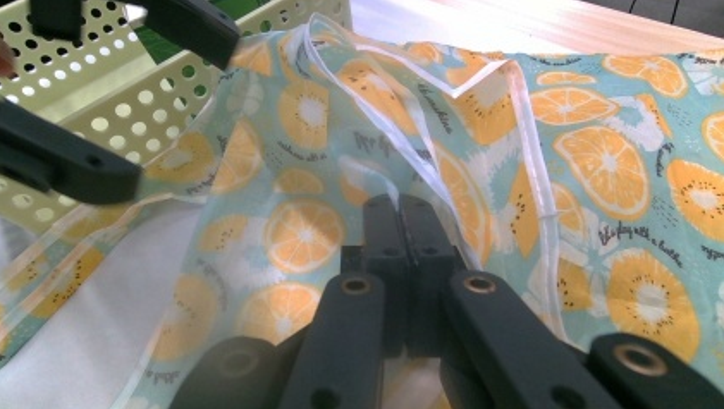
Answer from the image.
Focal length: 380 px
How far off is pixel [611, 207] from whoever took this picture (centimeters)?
19.8 cm or so.
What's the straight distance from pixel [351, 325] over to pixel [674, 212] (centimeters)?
21.4 cm or so.
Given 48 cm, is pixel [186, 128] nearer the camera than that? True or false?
true
